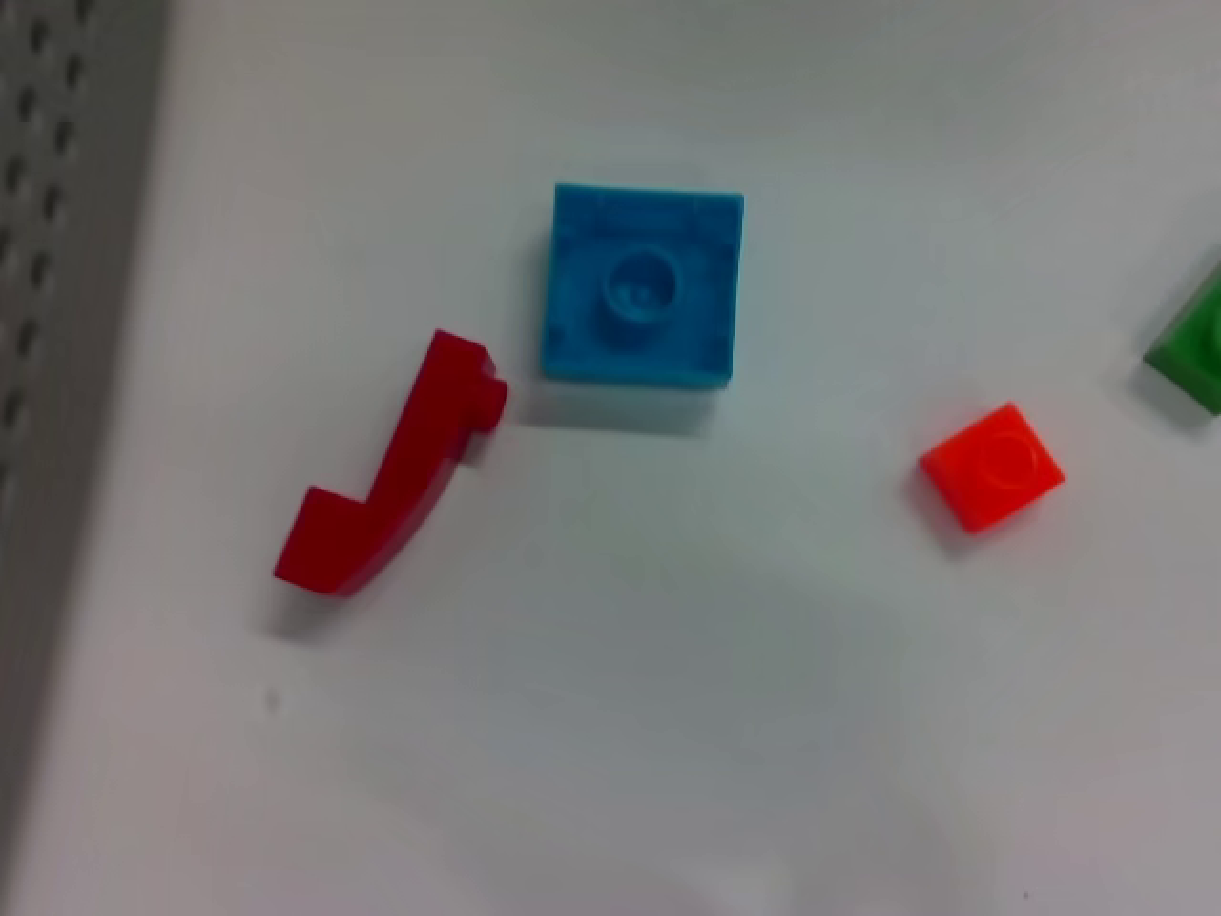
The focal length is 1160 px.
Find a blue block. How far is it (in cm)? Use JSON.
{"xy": [641, 296], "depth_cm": 19.3}
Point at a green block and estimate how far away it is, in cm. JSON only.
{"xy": [1185, 353], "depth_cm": 19.1}
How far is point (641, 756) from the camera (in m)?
0.191
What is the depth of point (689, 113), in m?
0.207
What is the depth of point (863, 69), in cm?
20.6
